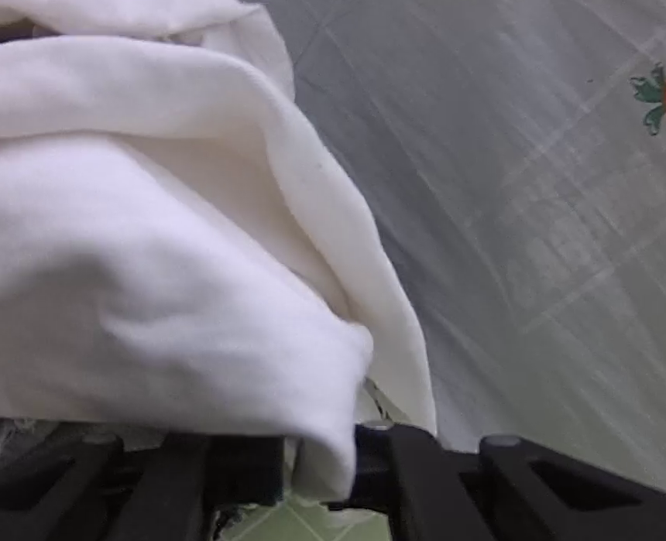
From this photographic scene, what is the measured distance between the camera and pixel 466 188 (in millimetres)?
356

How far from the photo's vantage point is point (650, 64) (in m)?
0.261

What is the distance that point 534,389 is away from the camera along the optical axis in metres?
0.355

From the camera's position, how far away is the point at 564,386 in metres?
0.341

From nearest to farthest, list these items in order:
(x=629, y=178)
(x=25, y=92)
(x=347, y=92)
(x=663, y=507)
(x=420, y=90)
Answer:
(x=663, y=507) → (x=25, y=92) → (x=629, y=178) → (x=420, y=90) → (x=347, y=92)

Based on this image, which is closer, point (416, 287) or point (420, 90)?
point (420, 90)

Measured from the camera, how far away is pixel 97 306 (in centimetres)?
8.2

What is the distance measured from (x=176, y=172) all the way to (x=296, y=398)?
0.154ft

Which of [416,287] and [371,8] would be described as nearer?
[371,8]

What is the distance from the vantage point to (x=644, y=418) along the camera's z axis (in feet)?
1.013

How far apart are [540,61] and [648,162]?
0.084 meters

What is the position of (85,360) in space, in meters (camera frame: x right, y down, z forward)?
(-0.040, 0.015, 0.086)

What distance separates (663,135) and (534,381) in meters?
0.174

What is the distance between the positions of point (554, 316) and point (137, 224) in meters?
0.304

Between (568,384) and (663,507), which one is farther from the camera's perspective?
(568,384)

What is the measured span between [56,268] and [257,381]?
35mm

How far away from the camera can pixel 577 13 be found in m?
0.279

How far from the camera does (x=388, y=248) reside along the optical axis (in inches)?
16.34

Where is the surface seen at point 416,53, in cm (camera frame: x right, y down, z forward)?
(5.5, -14.1, 35.3)

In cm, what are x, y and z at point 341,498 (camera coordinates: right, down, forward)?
(0.2, 3.9, 9.3)

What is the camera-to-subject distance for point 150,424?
0.090 m

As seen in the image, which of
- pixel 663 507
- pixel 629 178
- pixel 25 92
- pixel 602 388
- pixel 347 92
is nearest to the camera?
pixel 663 507

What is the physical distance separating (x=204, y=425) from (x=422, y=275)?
0.325 m
